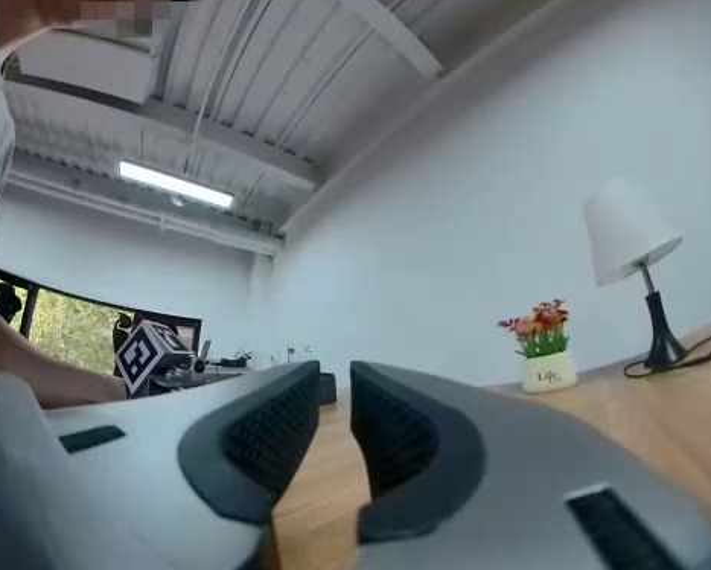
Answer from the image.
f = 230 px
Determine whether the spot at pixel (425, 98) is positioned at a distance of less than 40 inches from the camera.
No
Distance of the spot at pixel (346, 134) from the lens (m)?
Depth: 2.079 meters.
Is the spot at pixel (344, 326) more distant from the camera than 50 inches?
Yes
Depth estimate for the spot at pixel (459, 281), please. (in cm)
Depth: 123.6 centimeters.
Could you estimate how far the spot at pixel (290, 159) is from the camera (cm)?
Around 223.0 centimeters.
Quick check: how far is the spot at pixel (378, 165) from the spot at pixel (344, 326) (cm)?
142.5 centimeters or so.
